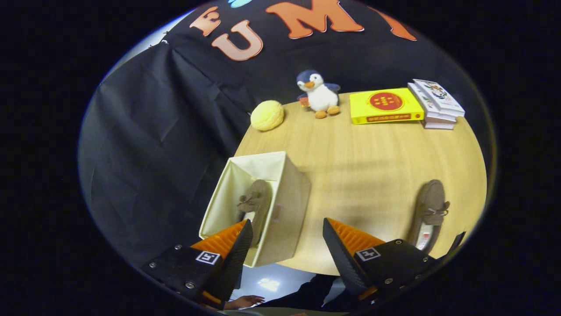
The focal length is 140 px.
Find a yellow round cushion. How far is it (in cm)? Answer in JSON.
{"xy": [267, 115], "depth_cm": 58.4}
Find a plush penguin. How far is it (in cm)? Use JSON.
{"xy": [319, 94], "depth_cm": 47.8}
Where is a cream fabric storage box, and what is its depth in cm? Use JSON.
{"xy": [289, 197], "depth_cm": 28.2}
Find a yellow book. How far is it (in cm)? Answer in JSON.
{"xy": [385, 105], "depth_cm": 36.2}
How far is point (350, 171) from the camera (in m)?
0.37
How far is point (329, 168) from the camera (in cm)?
40.9
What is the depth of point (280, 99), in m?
0.87
